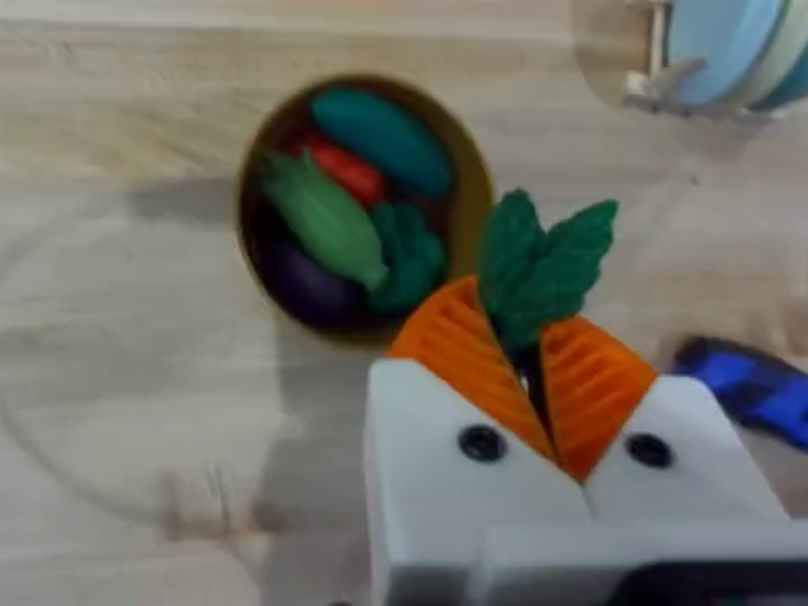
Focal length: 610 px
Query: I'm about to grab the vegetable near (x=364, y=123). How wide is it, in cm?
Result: about 3.4 centimeters
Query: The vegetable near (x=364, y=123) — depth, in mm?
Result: about 338 millimeters
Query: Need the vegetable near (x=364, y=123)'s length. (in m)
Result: about 0.089 meters
